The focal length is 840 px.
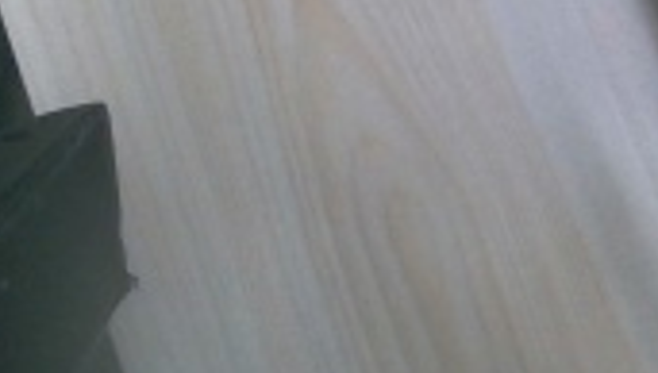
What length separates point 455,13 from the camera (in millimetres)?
184

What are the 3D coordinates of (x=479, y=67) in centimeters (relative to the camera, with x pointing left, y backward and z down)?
(-3.4, -18.3, -2.7)

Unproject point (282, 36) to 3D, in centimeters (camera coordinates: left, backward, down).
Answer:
(1.0, -19.3, -3.5)

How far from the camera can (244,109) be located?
195 millimetres

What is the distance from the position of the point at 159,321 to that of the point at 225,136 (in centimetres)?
4.4

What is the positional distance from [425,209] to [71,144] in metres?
0.111

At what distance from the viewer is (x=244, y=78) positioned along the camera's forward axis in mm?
195

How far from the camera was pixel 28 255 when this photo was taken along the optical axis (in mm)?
79

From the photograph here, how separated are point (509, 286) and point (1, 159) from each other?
12.5cm

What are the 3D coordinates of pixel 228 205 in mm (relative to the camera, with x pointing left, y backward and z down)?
(22, -196, 4)

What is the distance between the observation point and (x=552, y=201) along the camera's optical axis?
0.181 metres

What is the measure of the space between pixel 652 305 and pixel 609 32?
60 millimetres

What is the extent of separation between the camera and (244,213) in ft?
0.642

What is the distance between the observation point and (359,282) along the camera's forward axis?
191 millimetres

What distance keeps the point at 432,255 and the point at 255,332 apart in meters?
0.044

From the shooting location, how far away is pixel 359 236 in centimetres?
19.1

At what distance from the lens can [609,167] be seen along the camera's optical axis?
7.02 inches

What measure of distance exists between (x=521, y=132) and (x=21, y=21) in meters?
0.121
